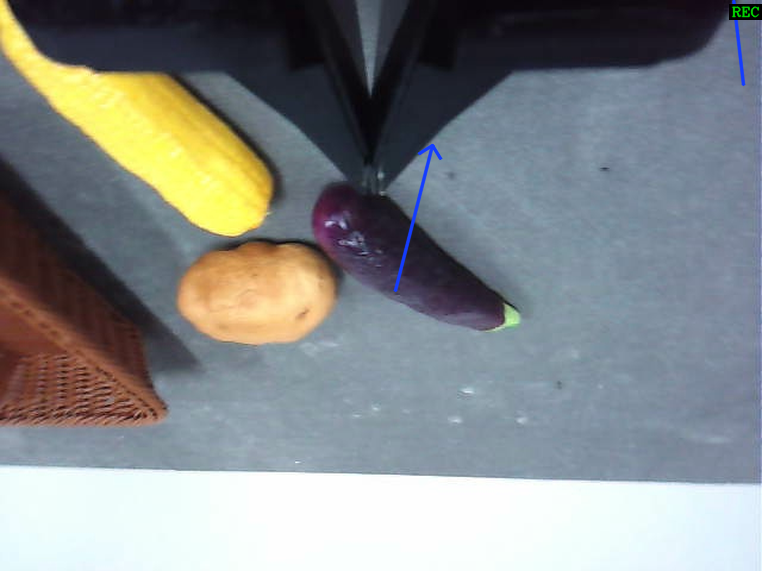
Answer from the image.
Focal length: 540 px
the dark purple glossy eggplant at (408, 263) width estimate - 4.2 cm
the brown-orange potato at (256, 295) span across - 6.2 cm
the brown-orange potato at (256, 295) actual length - 9.5 cm
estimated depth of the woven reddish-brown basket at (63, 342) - 33.3 cm
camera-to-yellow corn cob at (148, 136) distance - 22.4 cm
